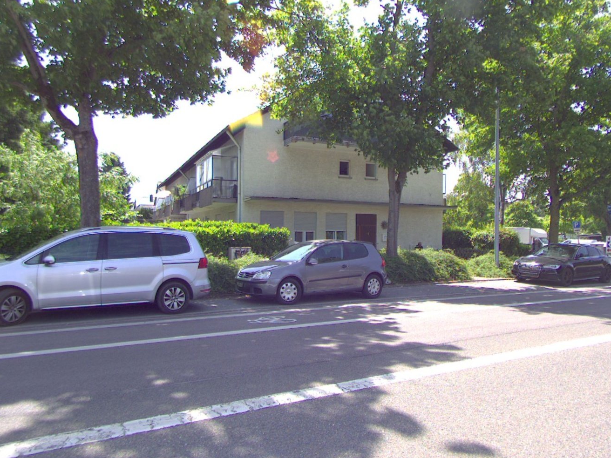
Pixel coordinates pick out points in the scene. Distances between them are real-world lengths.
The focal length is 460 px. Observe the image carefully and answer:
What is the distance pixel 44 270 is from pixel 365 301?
6859 millimetres

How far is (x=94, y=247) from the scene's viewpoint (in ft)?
27.5

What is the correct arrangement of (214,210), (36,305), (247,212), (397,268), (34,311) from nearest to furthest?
1. (36,305)
2. (34,311)
3. (397,268)
4. (247,212)
5. (214,210)

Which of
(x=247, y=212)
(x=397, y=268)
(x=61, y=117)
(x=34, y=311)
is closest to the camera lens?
(x=34, y=311)

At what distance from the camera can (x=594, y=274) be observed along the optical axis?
18.5 meters

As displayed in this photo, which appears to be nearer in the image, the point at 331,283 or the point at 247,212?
the point at 331,283

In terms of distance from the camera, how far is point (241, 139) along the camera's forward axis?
22158mm

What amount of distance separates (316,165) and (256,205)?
3842 mm

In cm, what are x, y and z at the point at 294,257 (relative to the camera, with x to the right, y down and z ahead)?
(-29, 64, 1085)

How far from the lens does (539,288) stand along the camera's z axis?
14498 millimetres

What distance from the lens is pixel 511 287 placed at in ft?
48.2

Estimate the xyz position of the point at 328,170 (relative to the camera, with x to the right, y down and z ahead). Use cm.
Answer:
(114, -296, 2407)

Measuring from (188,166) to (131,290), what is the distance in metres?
27.9

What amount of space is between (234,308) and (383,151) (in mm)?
8033

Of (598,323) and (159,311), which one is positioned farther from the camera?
(159,311)

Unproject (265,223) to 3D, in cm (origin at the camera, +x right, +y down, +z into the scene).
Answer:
(-170, -23, 1932)

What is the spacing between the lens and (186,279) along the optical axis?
30.7 feet

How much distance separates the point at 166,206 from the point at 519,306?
31.4 metres

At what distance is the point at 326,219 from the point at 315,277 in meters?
13.1

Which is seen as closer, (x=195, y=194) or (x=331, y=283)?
(x=331, y=283)

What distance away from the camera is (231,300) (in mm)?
10604

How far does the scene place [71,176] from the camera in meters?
13.3

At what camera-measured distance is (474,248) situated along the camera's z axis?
24059 mm
